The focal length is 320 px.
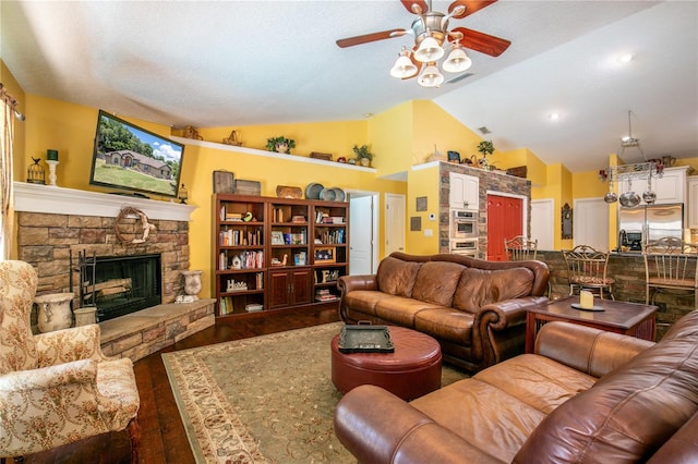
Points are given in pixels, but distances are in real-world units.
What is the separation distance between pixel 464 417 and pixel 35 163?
13.1ft

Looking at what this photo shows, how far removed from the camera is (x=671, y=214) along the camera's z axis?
19.5 feet

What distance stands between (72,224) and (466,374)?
381 cm

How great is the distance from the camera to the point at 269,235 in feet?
15.9

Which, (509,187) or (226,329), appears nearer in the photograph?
(226,329)

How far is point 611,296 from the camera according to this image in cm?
420

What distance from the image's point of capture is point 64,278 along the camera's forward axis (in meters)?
2.93

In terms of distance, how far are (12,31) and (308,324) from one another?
12.1 feet

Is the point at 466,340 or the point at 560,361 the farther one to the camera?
the point at 466,340

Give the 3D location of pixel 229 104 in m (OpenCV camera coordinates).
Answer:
(-1.46, -1.56, 3.90)

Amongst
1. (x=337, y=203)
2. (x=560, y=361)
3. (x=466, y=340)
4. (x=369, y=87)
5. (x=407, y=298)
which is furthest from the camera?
(x=337, y=203)

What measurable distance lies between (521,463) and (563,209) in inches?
318

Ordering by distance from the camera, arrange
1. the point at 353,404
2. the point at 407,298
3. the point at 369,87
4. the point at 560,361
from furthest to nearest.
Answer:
1. the point at 369,87
2. the point at 407,298
3. the point at 560,361
4. the point at 353,404

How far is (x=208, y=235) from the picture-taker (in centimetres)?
458

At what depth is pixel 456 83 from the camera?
500cm

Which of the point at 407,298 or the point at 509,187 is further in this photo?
the point at 509,187

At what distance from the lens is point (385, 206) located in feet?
20.9

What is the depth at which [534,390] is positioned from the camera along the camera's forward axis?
61.3 inches

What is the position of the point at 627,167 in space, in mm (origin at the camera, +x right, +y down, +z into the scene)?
(5237, -1220, 6012)

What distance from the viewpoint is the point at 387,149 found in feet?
19.8

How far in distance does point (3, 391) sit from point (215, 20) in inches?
97.5

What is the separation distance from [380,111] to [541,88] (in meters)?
2.60

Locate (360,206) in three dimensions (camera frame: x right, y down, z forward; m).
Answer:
(0.23, -0.51, 6.43)
